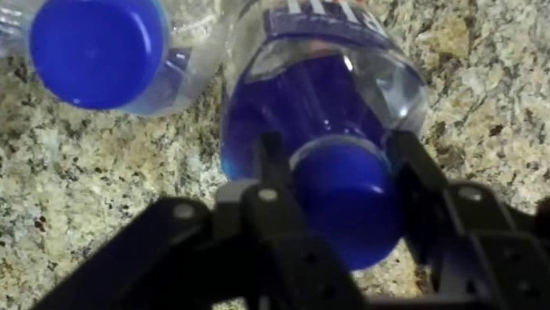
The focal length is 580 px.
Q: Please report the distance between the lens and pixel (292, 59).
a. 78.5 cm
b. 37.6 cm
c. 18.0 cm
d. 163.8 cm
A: c
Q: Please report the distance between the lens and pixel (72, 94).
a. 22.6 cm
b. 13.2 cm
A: b
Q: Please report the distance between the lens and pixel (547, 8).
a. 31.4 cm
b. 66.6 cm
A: a
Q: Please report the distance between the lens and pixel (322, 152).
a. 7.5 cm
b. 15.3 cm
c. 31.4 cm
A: b
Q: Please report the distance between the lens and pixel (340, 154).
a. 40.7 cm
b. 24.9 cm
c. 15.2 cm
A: c
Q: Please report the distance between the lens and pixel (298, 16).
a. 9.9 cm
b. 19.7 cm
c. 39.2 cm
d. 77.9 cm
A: b
